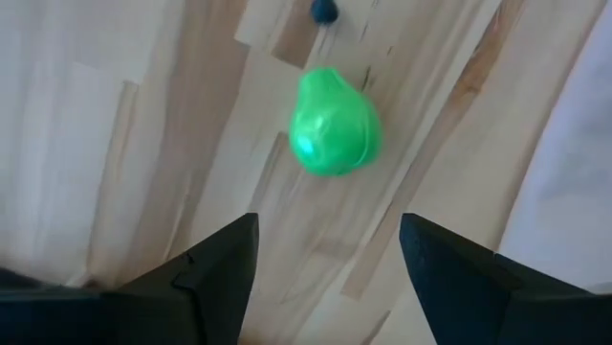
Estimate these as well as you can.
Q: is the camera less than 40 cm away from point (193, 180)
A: yes
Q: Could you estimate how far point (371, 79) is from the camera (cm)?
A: Roughly 18.8 cm from the viewpoint.
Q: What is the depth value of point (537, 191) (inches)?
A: Estimated at 7.9 in.
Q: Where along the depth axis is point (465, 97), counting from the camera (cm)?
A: It's about 19.1 cm away.
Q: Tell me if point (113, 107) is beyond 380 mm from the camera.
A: no
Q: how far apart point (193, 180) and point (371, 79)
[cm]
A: Around 13.3 cm.
